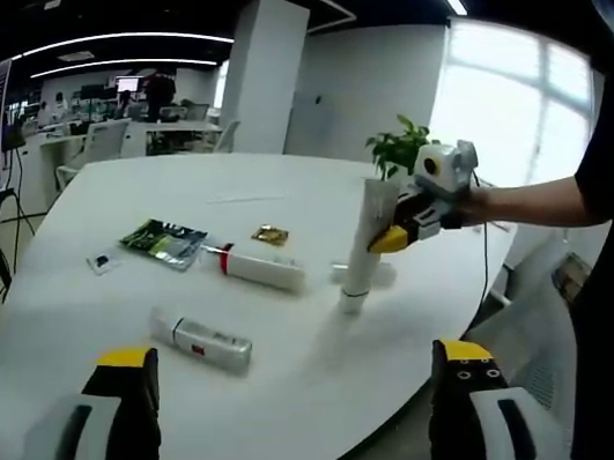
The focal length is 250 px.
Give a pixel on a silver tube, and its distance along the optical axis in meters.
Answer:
(202, 341), 0.216 meters

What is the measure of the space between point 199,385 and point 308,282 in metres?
0.23

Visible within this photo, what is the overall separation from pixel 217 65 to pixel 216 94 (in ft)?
3.24

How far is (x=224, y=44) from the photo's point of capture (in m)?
4.54

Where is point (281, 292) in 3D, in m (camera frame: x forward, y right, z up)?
(0.352, -0.037, -0.093)

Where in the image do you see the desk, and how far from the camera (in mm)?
[300,384], 225 mm

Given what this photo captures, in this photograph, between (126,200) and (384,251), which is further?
(126,200)

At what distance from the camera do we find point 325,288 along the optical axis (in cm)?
38.3

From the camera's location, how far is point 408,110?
240.5cm

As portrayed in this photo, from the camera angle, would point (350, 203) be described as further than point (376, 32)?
No

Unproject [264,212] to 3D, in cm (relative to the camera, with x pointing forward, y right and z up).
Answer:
(59.6, -10.5, 4.4)

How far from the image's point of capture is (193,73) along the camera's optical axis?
4850mm

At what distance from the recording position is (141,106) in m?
3.16

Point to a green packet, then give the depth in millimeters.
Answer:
[167,242], 387 millimeters

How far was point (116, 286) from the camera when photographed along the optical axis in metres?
0.27

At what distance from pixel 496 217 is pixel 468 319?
196 mm

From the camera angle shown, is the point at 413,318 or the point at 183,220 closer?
the point at 413,318

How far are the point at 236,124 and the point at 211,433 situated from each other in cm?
212.4

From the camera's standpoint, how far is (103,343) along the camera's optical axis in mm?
187

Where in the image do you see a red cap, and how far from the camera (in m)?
(223,259), 0.348 m

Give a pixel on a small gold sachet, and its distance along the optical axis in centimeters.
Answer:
(272, 235), 49.7 centimeters

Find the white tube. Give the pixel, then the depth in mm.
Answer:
(359,245), 295 mm

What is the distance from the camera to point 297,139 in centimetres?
391.5
